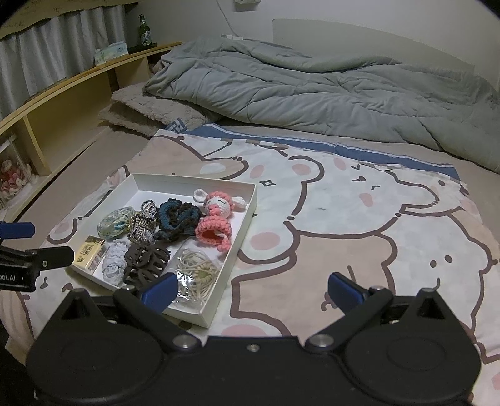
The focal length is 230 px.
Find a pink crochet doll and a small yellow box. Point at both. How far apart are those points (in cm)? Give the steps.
Pink crochet doll: at (212, 230), depth: about 37.8 cm
Small yellow box: at (92, 250), depth: about 35.2 cm
Difference in the image plane: about 23.4 cm
Depth difference = 37.8 - 35.2 = 2.6 cm
Straight-line distance = sqrt(difference in the image plane^2 + depth difference^2) = sqrt(23.4^2 + 2.6^2) = 23.5 cm
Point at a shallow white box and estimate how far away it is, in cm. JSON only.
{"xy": [139, 188], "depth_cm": 52.0}
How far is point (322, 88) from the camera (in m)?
0.746
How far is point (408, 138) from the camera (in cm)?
63.7
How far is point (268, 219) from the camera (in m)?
0.427
